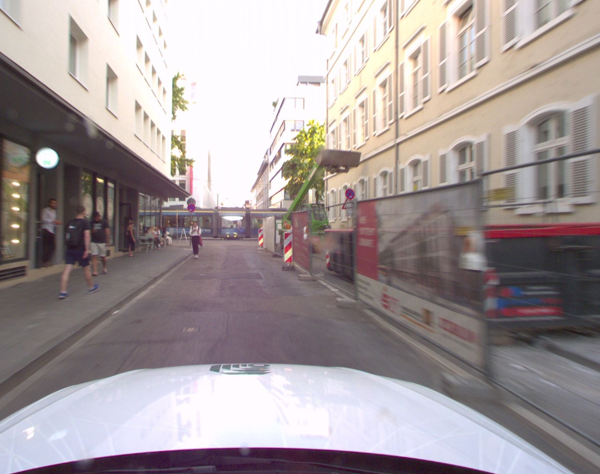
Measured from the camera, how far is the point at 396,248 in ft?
18.0

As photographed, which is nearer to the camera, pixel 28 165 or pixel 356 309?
pixel 356 309

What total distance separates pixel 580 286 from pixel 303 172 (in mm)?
39715

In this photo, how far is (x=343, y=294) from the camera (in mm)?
8517

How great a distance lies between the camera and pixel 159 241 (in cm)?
1911

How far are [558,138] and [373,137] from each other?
32.9 feet

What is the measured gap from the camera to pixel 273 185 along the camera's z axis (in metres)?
63.8

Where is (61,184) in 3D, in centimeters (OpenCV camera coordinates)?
(-722, -157, 997)

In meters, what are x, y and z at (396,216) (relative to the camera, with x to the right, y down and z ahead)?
(1.27, -0.29, 5.44)

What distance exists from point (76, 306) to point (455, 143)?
37.4 feet

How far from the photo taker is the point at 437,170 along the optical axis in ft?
43.3

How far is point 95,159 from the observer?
451 inches

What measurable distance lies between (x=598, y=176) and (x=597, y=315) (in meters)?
3.54

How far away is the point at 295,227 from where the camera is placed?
1333cm

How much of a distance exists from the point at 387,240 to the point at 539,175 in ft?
19.6

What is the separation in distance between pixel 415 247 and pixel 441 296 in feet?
2.44

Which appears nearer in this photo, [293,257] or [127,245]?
[293,257]

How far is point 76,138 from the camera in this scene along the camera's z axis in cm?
853

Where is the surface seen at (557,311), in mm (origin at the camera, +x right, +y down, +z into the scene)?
(3248, 945, 5505)

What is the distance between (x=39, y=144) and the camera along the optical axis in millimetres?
7977

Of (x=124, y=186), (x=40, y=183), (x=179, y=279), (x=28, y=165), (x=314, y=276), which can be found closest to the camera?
(x=28, y=165)

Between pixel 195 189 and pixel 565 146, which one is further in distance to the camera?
pixel 195 189

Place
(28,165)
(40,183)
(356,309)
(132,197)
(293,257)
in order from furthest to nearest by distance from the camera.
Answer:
(132,197)
(293,257)
(40,183)
(28,165)
(356,309)
